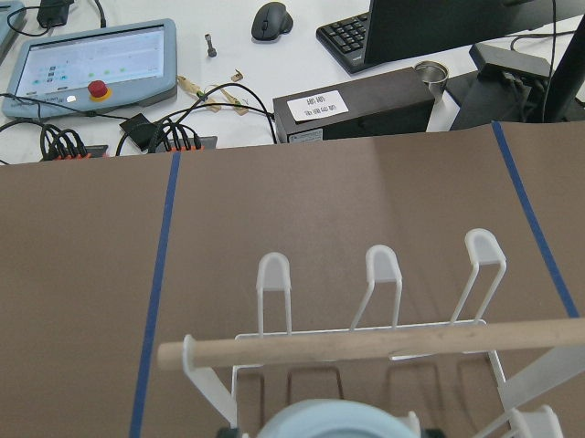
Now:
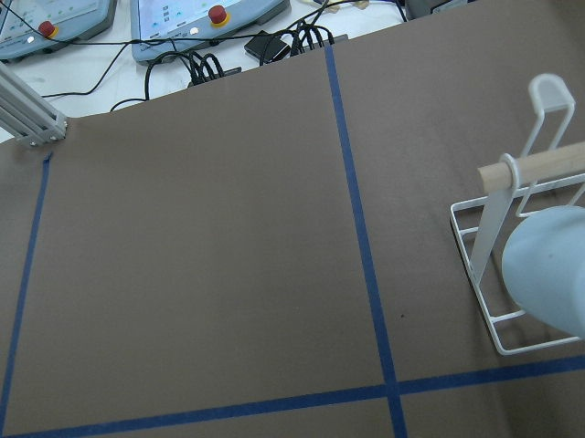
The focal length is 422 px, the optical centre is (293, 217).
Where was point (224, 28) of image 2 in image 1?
[102, 103]
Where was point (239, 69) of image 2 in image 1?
[105, 147]
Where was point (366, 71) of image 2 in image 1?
[204, 183]
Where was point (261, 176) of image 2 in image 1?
[68, 272]
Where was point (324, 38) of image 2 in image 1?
[190, 137]
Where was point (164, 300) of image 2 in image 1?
out of view
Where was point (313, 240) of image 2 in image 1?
[97, 354]
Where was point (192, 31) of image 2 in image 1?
[69, 99]
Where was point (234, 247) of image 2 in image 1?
[11, 349]
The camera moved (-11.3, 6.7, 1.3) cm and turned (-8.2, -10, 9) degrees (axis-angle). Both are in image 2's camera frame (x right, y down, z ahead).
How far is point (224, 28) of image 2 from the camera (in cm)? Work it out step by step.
Match in image 1: (102, 103)
Lens distortion: small
Corrected for the turn = (102, 103) rotated by (8.2, 10, -9) degrees = (159, 71)
Shift in x = 159 - 224 = -65 px
Pixels from centre = 159 - 293 = -134 px
Depth = (focal length · move right - pixels from centre · move ahead) / shift = (422 · (-11.3) - (-134) · 1.3) / (-65) = (-4768.6 - (-174.2)) / (-65) = -4594.4 / (-65) = 70.7 cm
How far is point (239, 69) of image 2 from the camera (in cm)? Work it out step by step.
Match in image 1: (105, 147)
Lens distortion: small
Corrected for the turn = (105, 147) rotated by (8.2, 10, -9) degrees = (171, 114)
Shift in x = 171 - 239 = -68 px
Pixels from centre = 171 - 293 = -122 px
Depth = (focal length · move right - pixels from centre · move ahead) / shift = (422 · (-11.3) - (-122) · 1.3) / (-68) = (-4768.6 - (-158.6)) / (-68) = -4610 / (-68) = 67.8 cm
